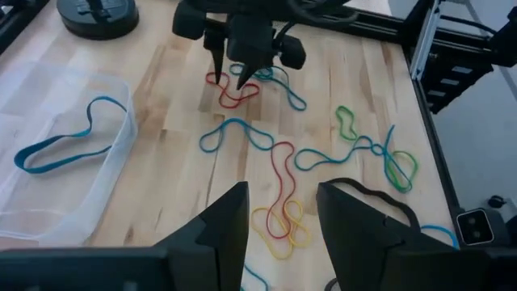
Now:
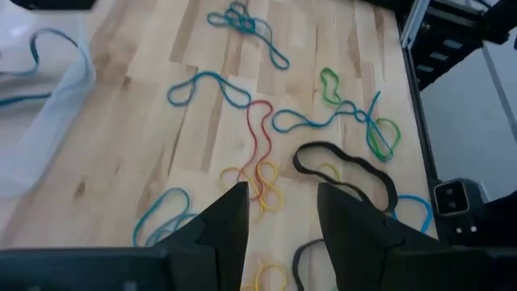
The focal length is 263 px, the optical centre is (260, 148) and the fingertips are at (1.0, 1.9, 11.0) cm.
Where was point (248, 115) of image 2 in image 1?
[272, 157]
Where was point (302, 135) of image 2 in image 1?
[323, 172]
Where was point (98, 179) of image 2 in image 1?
[145, 225]
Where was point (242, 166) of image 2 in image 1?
[270, 205]
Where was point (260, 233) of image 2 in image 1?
[290, 269]
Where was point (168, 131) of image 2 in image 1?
[202, 176]
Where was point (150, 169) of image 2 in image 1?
[188, 213]
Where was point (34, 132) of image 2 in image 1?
[96, 182]
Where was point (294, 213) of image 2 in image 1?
[321, 249]
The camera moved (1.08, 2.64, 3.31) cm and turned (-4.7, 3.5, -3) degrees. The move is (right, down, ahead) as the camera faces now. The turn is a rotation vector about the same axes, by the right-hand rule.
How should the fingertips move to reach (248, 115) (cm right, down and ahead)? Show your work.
In image 1: (272, 157)
Lens distortion: small
With the camera's turn undone = (272, 157) rotated by (4.7, -3.5, 3) degrees = (256, 136)
Disparity in y = 136 - 115 = 21 px
Pixels from centre = 136 - 148 = -12 px
Depth = (focal length × move down - pixels from centre × move ahead) / disparity = (263 × 2.64 - (-12) × 3.31) / 21 = (694.32 - (-39.72)) / 21 = 734.04 / 21 = 35.0 cm
Right of the camera = (x - centre x) × depth / focal length = (248 - 260) × 35.0 / 263 = -1.6 cm
Down from the camera = (y - centre y) × depth / focal length = (115 - 148) × 35.0 / 263 = -4.4 cm
From the fingertips = (right, down, depth) - fingertips = (-1.6, -4.4, 35.0) - (1.0, 1.9, 11.0) = (-2.6, -6.3, 24.0) cm
Is that point where the fingertips would close? no
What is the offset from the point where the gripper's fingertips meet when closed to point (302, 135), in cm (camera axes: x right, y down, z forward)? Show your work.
In image 1: (323, 172)
Lens distortion: small
With the camera's turn undone = (323, 172) rotated by (4.7, -3.5, 3) degrees = (305, 153)
Disparity in y = 153 - 135 = 18 px
Pixels from centre = 153 - 148 = 5 px
Depth = (focal length × move down - pixels from centre × move ahead) / disparity = (263 × 2.64 - 5 × 3.31) / 18 = (694.32 - 16.55) / 18 = 677.77 / 18 = 37.7 cm
Right of the camera = (x - centre x) × depth / focal length = (302 - 260) × 37.7 / 263 = 6.0 cm
Down from the camera = (y - centre y) × depth / focal length = (135 - 148) × 37.7 / 263 = -1.9 cm
From the fingertips = (right, down, depth) - fingertips = (6.0, -1.9, 37.7) - (1.0, 1.9, 11.0) = (5.0, -3.8, 26.7) cm
Is that point where the fingertips would close? no
